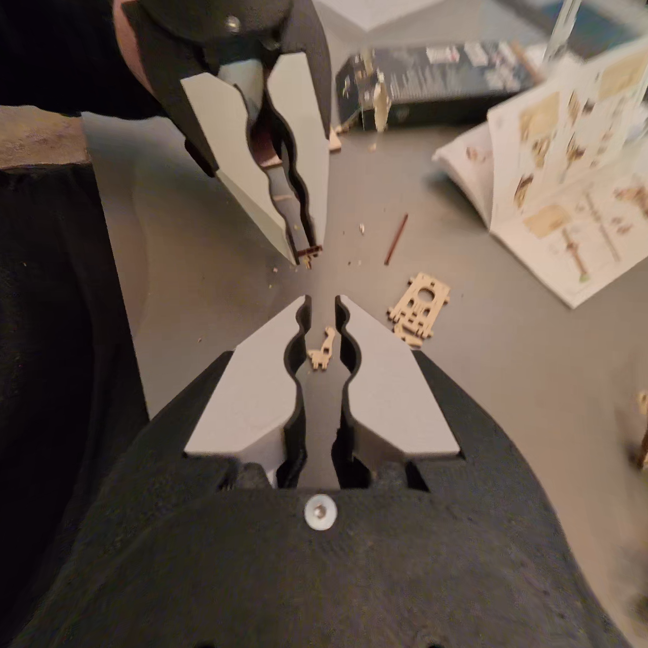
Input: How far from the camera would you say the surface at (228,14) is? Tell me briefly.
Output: The surface at (228,14) sits about 12.6 centimeters away.
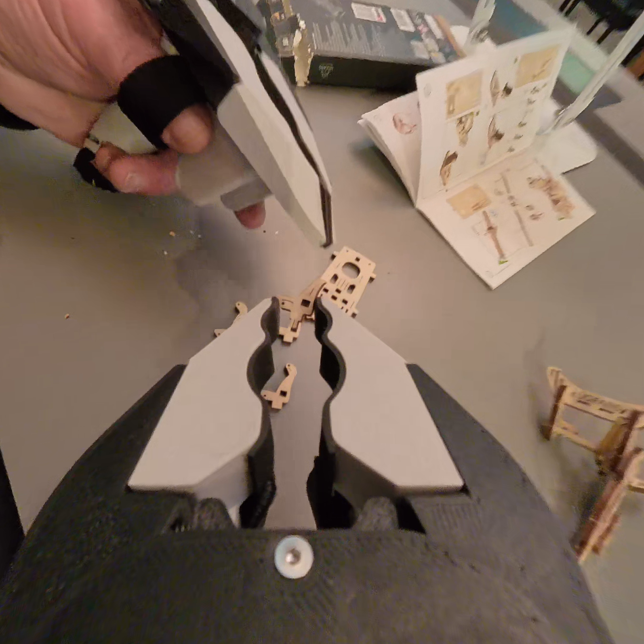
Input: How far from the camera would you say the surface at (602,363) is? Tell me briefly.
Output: The surface at (602,363) sits about 25.6 centimeters away.
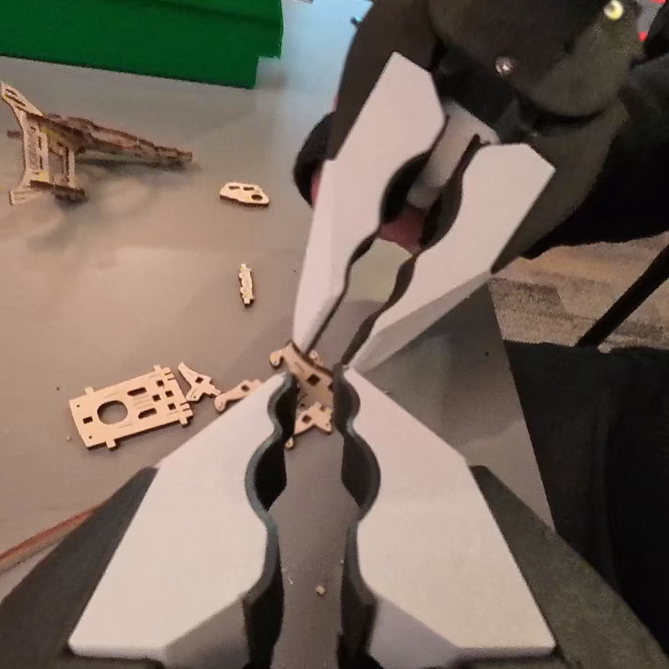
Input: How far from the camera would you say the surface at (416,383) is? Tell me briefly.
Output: The surface at (416,383) sits about 26.6 centimeters away.
